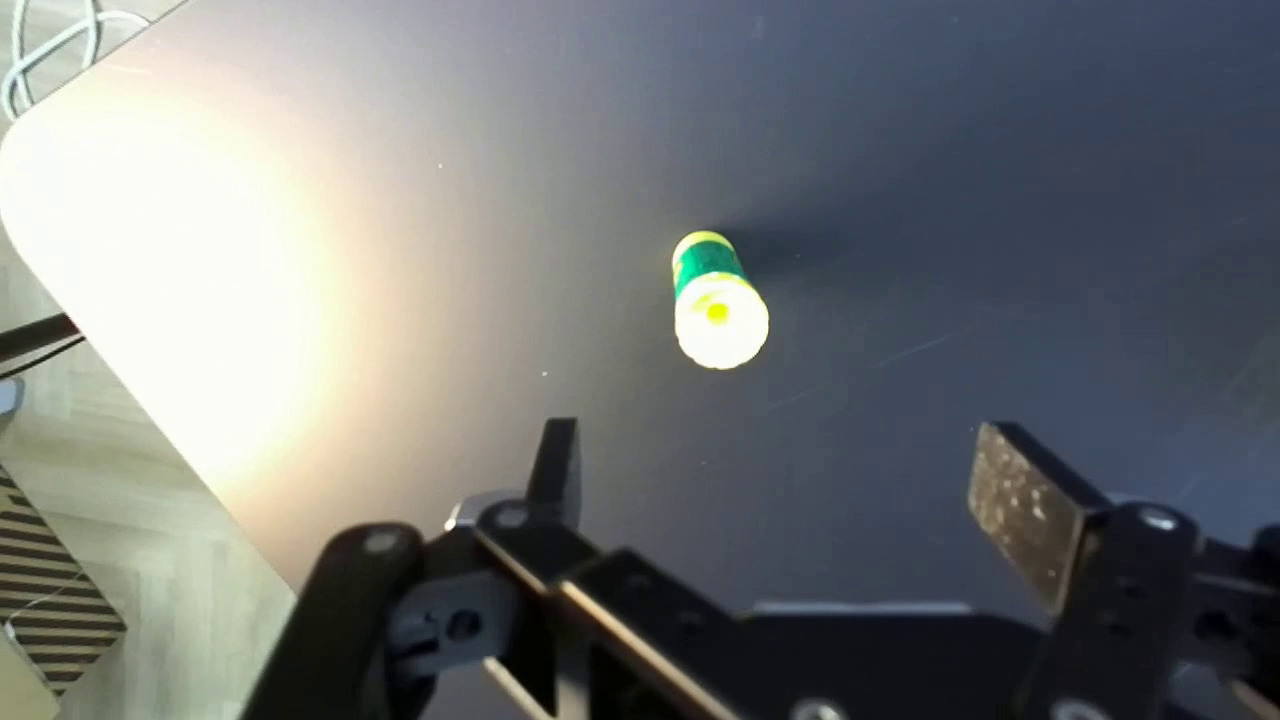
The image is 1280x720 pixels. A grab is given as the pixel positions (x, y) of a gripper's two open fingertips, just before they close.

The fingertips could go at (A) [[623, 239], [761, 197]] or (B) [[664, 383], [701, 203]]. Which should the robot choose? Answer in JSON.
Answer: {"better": "B", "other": "misses"}

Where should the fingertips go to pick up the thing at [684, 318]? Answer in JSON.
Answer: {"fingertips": [[650, 322], [783, 282]]}

